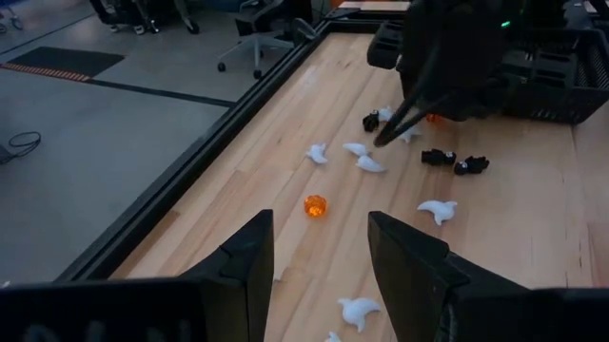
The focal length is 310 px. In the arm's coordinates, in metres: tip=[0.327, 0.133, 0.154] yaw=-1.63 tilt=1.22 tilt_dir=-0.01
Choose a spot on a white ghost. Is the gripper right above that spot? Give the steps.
White ghost: at (358, 307)
Going straight down, the gripper lands: below the picture
Offset right in the picture ≈ 0.010 m
Offset up in the picture ≈ 0.043 m
Picture right, in the arm's axes = (cos(yaw), sin(yaw)) = (cos(-1.63), sin(-1.63)) = (-0.059, -0.998)
Picture up, in the arm's axes = (-sin(yaw), cos(yaw)) = (0.998, -0.059)
Move = offset right * picture right + offset up * picture up = 0.010 * (-0.059, -0.998) + 0.043 * (0.998, -0.059) = (0.042, -0.013) m
New position = tip + move = (0.327, 0.133) + (0.042, -0.013) = (0.369, 0.120) m
Length of the move = sqrt(0.042^2 + (-0.013)^2) = 0.044 m
Lined up (within 0.02 m)? 0.044 >= 0.02, so no
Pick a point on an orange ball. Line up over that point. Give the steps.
Orange ball: at (316, 204)
Going straight down, the gripper lands: below the picture
Offset right in the picture ≈ -0.020 m
Offset up in the picture ≈ 0.143 m
Picture right, in the arm's axes = (cos(yaw), sin(yaw)) = (cos(-1.63), sin(-1.63)) = (-0.059, -0.998)
Picture up, in the arm's axes = (-sin(yaw), cos(yaw)) = (0.998, -0.059)
Move = offset right * picture right + offset up * picture up = -0.020 * (-0.059, -0.998) + 0.143 * (0.998, -0.059) = (0.144, 0.012) m
New position = tip + move = (0.327, 0.133) + (0.144, 0.012) = (0.471, 0.145) m
Length of the move = sqrt(0.144^2 + 0.012^2) = 0.144 m
Already lined up (within 0.02 m)? 0.144 >= 0.02, so no
